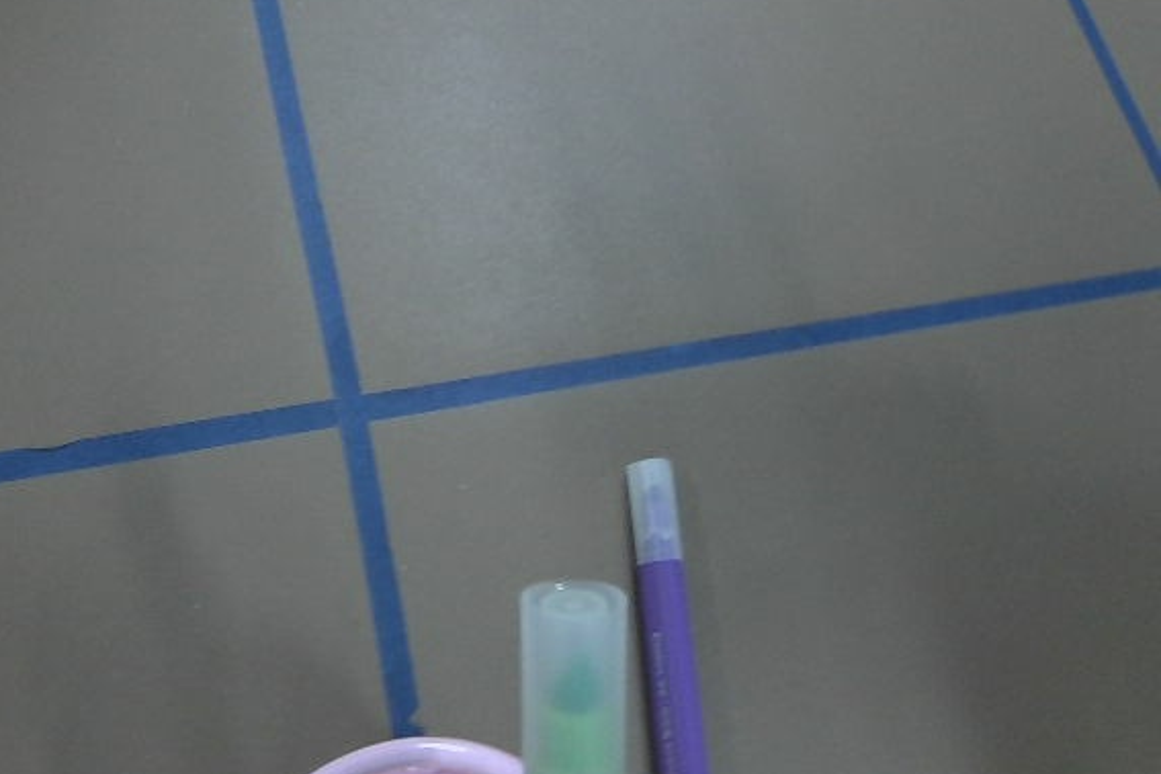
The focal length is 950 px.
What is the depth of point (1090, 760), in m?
0.342
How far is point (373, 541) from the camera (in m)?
0.318
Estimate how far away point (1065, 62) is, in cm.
46.2
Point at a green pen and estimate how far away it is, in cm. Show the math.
Location: (576, 619)
Endpoints: (523, 725), (623, 725)
Size in pixels = 623 - 523 = 100 px
Actual size ≈ 1.6 cm
Depth = focal length · actual size / size in pixels = 950 · 1.6 / 100 = 15.2 cm
